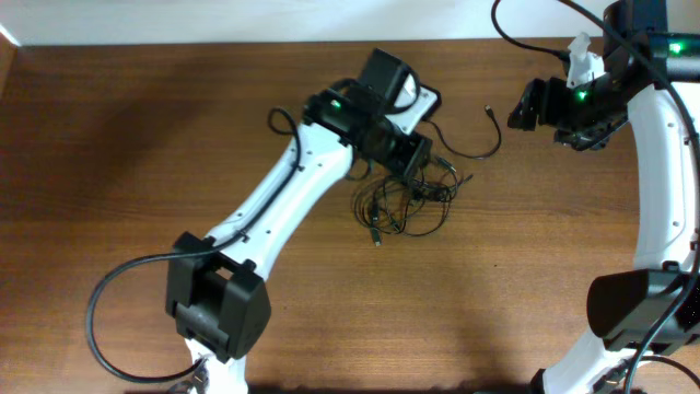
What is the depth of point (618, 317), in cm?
47.3
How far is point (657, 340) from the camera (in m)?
0.490
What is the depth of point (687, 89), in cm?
47.0
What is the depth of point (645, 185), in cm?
48.5
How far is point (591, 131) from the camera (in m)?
0.657
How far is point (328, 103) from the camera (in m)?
0.561
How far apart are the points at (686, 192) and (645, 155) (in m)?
0.056
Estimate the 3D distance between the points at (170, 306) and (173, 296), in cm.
1.9
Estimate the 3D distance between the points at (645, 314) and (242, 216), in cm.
38.5
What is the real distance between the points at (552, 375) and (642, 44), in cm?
42.7
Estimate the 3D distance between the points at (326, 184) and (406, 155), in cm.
19.1
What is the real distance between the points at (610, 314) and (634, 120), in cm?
19.6
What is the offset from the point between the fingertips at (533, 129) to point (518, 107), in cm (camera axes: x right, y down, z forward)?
-3.4, -2.6, -3.8
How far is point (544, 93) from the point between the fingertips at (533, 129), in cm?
9.1
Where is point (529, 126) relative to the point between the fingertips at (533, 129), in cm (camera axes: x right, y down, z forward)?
-3.6, 0.7, -8.7
